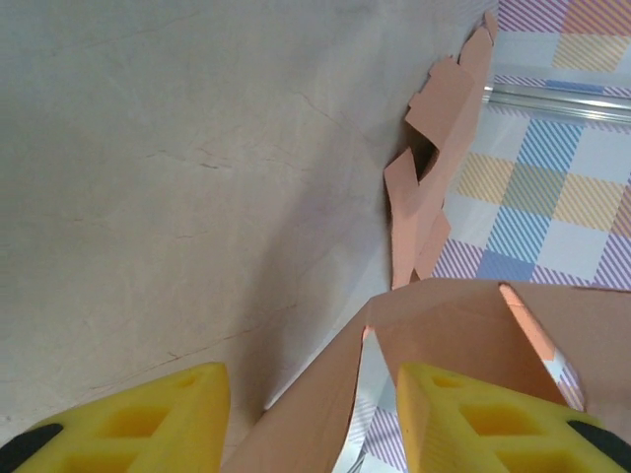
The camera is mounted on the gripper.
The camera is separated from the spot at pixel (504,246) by 71.0 centimeters.
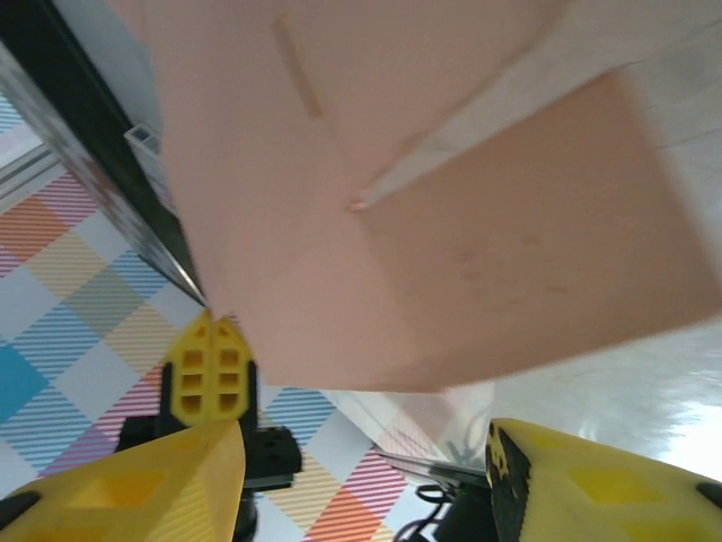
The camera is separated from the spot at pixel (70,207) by 73.6 centimeters.
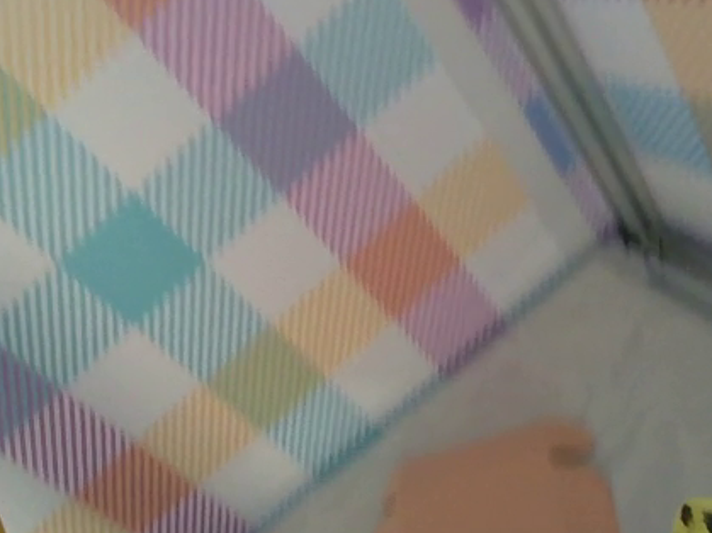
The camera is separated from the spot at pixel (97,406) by 59.9 centimeters.
